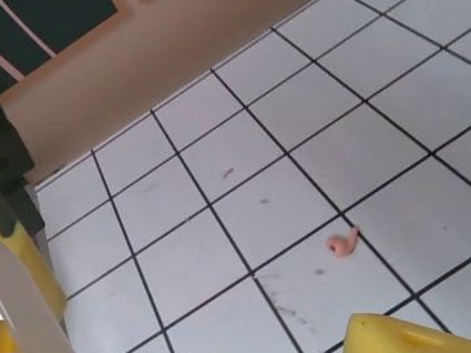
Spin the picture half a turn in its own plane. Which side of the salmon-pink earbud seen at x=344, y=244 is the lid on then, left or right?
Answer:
right
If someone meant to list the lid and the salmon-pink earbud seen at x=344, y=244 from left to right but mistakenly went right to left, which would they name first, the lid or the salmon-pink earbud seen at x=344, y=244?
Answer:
the salmon-pink earbud
